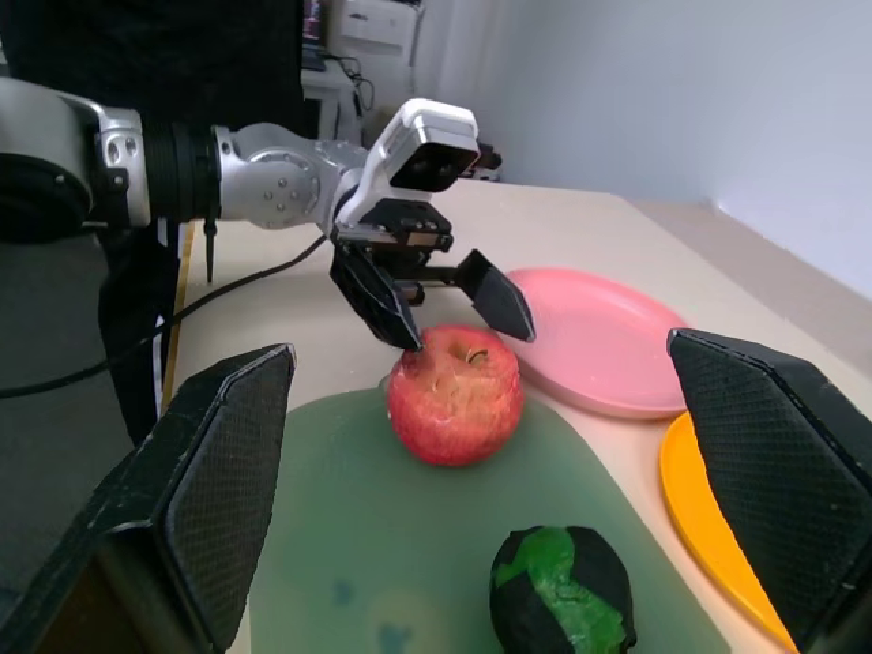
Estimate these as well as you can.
The horizontal direction the apple must move in the image to reach the pink plate at column 597, row 327 is right.
In distance from the camera, the apple compared with the pink plate at column 597, row 327 is closer.
